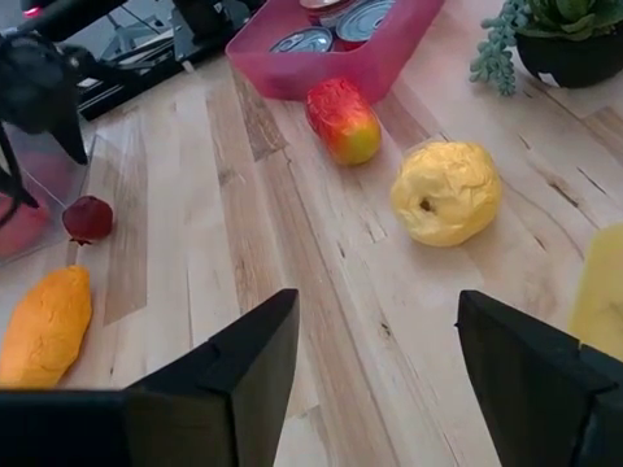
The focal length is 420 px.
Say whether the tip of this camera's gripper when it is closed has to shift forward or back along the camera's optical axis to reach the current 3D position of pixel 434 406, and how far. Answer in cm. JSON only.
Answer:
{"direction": "forward", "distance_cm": 13.4}

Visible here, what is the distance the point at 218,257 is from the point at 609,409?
1.160 ft

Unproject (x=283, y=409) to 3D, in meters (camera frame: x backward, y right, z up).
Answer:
(-0.092, -0.006, -0.038)

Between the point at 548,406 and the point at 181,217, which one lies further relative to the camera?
the point at 181,217

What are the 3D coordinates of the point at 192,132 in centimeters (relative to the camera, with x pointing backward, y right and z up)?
(-52.7, -14.4, 12.3)

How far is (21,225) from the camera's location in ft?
1.561

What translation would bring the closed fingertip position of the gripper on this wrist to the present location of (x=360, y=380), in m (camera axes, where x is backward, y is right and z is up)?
(-0.161, 0.014, -0.075)

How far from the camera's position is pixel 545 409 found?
0.217ft

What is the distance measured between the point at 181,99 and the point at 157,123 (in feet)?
0.158

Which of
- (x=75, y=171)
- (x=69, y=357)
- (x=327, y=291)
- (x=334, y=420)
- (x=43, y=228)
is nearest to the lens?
(x=334, y=420)

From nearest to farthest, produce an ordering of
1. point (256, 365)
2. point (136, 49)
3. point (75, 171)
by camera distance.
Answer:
1. point (256, 365)
2. point (75, 171)
3. point (136, 49)

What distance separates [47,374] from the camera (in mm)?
352

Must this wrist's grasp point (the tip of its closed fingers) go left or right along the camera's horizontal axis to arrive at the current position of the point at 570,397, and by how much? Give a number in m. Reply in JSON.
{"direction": "right", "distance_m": 0.021}

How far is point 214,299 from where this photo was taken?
35.9 centimetres

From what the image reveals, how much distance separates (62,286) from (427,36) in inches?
17.42

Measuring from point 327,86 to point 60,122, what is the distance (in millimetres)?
238

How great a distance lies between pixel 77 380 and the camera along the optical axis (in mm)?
365

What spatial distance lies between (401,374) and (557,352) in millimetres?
204

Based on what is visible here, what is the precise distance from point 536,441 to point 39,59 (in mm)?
394

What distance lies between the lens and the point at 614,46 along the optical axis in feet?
0.934

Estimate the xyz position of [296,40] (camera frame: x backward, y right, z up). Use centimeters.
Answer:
(-49.5, -1.7, 22.5)

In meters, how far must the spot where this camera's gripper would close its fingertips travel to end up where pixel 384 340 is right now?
0.180

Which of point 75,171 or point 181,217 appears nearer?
point 181,217

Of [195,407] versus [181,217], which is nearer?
[195,407]

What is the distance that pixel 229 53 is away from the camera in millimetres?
457

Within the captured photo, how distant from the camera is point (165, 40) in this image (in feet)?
2.287

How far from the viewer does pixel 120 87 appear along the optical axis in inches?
25.46
